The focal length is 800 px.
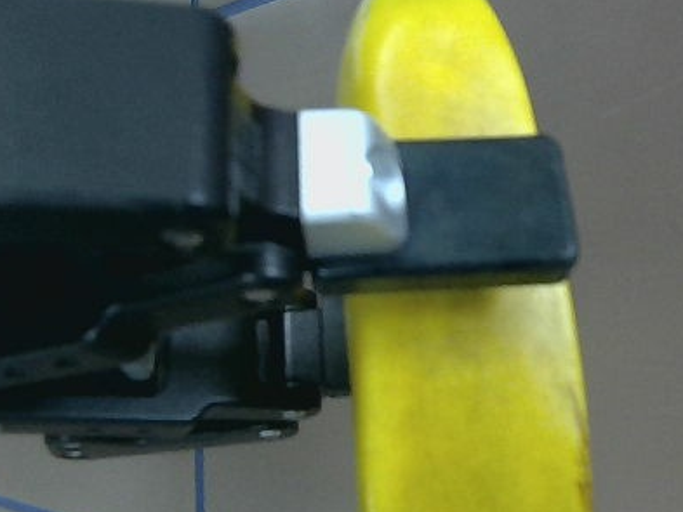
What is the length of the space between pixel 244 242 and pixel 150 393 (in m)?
0.068

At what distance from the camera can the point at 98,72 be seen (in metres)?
0.083

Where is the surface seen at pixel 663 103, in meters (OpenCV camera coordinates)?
(0.151, -0.072, 0.366)

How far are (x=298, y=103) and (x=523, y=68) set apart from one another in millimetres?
171

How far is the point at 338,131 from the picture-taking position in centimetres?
9.8

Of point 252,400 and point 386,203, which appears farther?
point 252,400

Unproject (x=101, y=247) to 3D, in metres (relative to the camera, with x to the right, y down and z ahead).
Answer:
(-0.025, -0.001, 0.087)

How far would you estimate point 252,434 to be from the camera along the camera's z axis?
17.8 centimetres

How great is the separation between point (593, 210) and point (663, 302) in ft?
0.185

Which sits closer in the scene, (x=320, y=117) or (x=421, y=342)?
(x=320, y=117)

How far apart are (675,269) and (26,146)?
1.104 feet

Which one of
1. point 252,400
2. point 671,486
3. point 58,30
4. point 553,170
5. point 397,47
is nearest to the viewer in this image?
point 58,30

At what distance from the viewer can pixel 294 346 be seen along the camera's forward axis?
0.168m

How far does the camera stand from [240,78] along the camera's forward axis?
571 millimetres

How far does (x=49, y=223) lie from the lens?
0.082 metres

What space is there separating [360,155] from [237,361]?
0.078 meters

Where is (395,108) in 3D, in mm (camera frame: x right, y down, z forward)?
(9, -25, 133)

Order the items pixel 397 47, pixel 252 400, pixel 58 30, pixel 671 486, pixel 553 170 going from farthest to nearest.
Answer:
pixel 671 486 → pixel 252 400 → pixel 397 47 → pixel 553 170 → pixel 58 30

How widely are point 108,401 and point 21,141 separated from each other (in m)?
0.083

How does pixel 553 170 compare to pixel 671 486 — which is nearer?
pixel 553 170

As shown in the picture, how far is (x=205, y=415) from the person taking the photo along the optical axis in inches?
6.39

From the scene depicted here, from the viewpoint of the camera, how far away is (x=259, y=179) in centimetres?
9.5

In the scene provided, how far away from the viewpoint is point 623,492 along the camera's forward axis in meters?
0.377
